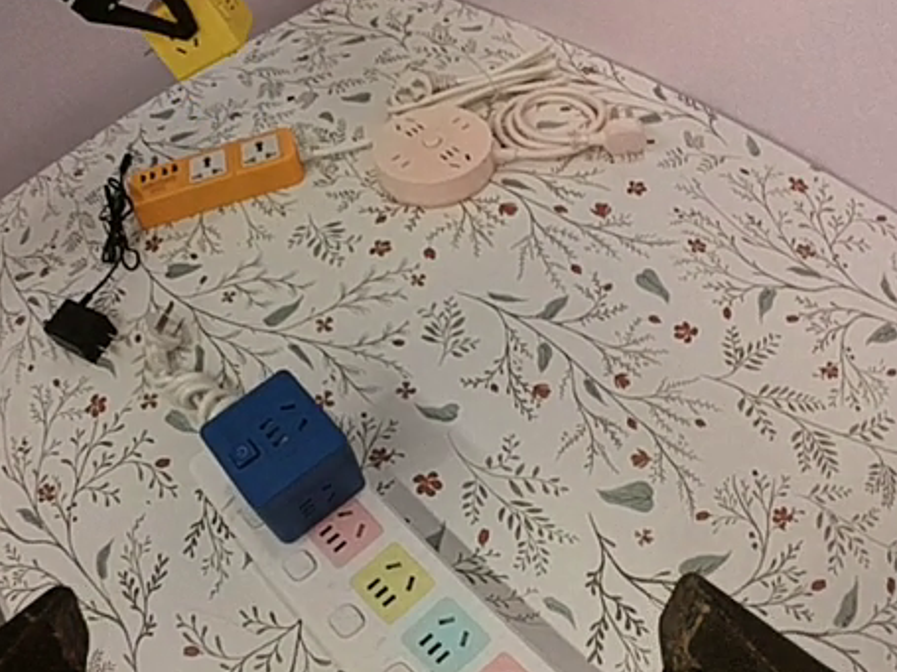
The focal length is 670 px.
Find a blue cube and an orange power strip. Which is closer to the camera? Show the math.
Blue cube: at (290, 462), depth: about 31.9 cm
Orange power strip: at (180, 188), depth: about 57.1 cm
Comparison: 31.9 < 57.1
Closer: blue cube
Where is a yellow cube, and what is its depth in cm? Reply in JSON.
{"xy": [225, 18], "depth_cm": 45.0}
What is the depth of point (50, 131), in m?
0.74
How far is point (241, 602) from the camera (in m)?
0.36
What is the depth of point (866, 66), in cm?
39.5
